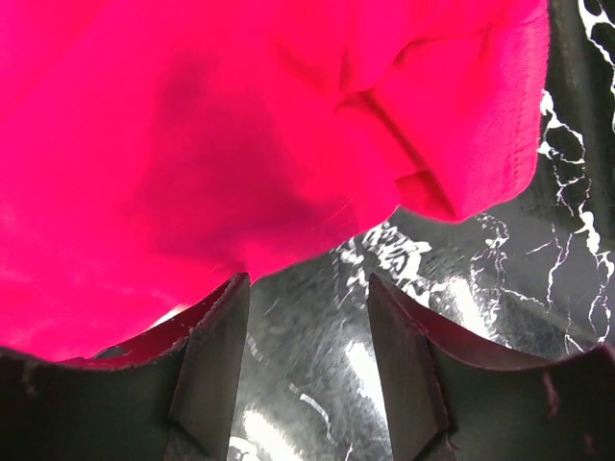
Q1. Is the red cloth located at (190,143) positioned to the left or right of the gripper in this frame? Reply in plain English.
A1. From the hand's current position, the red cloth located at (190,143) is to the left.

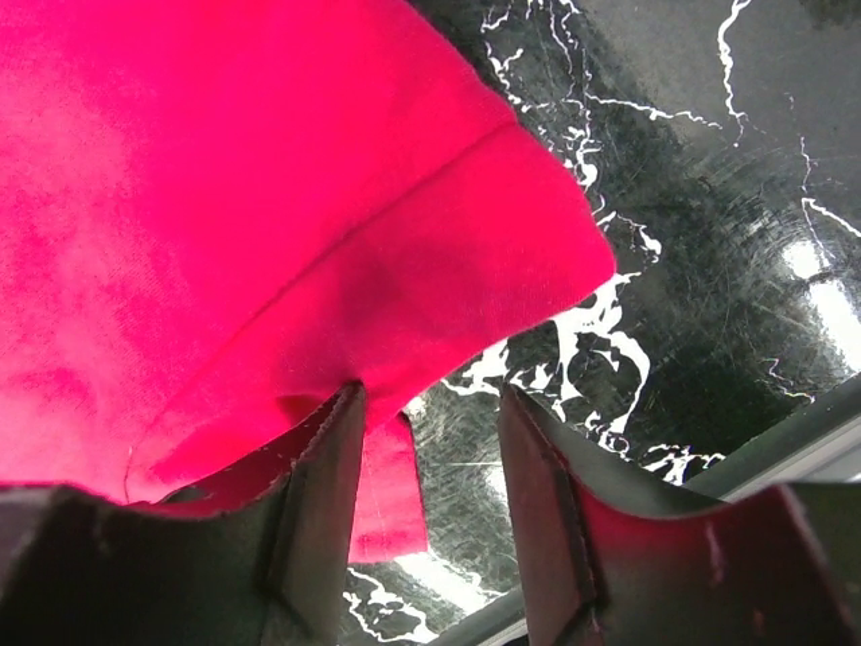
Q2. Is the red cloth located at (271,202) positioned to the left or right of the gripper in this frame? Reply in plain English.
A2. From the hand's current position, the red cloth located at (271,202) is to the left.

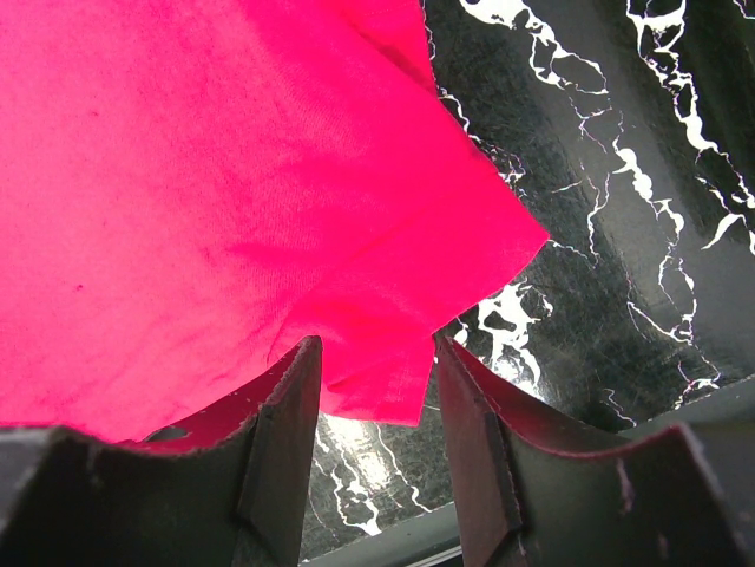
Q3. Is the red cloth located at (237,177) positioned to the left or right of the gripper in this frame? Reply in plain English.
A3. From the hand's current position, the red cloth located at (237,177) is to the left.

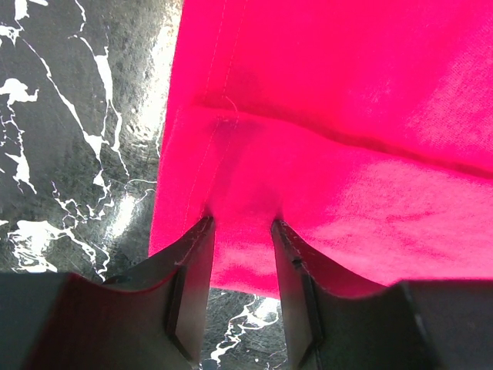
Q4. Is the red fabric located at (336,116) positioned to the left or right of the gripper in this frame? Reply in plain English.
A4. From the hand's current position, the red fabric located at (336,116) is to the right.

